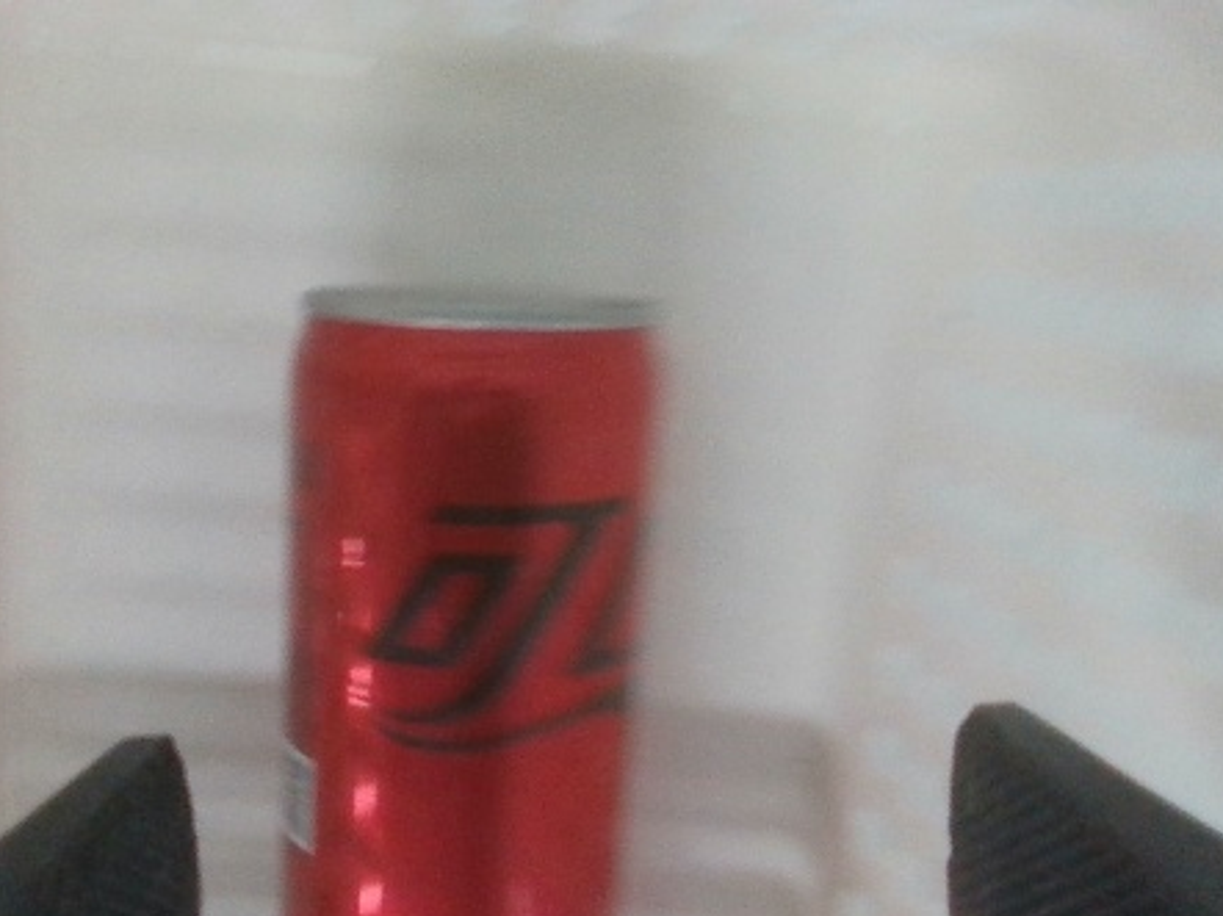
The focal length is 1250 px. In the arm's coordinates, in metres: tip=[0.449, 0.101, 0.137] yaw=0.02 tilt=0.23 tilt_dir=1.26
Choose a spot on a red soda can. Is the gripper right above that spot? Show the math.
Red soda can: at (466, 665)
Where the gripper would land: (542, 650)
Offset right in the picture ≈ -0.011 m
Offset up in the picture ≈ -0.002 m
Picture right, in the arm's axes = (cos(yaw), sin(yaw)) = (cos(0.02), sin(0.02)) = (1.000, 0.020)
Picture up, in the arm's axes = (-sin(yaw), cos(yaw)) = (-0.020, 1.000)
Move = offset right · picture right + offset up · picture up = -0.011 · (1.000, 0.020) + (-0.002) · (-0.020, 1.000) = (-0.011, -0.002) m
Target = tip + move = (0.449, 0.101) + (-0.011, -0.002) = (0.438, 0.099) m
Length of the move = √((-0.011)² + (-0.002)²) = 0.011 m
Lined up (within 0.02 m)? 0.011 < 0.02, so yes
